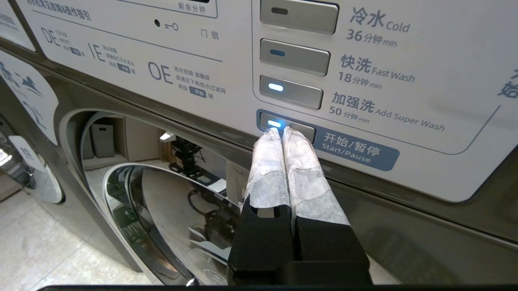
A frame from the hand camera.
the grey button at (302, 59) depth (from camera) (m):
0.124
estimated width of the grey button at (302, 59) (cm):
1.1
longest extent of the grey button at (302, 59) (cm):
3.5
